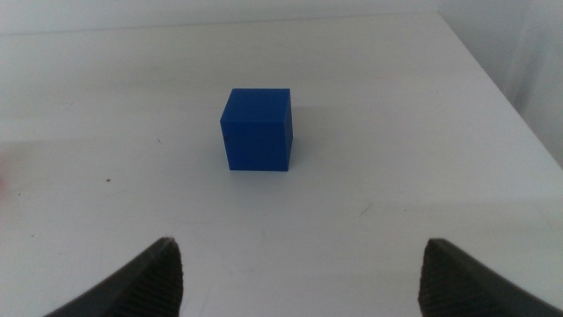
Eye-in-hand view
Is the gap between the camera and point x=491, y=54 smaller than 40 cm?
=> No
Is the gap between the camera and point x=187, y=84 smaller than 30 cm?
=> No
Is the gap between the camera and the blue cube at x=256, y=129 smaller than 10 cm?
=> No
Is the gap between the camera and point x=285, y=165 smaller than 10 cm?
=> No
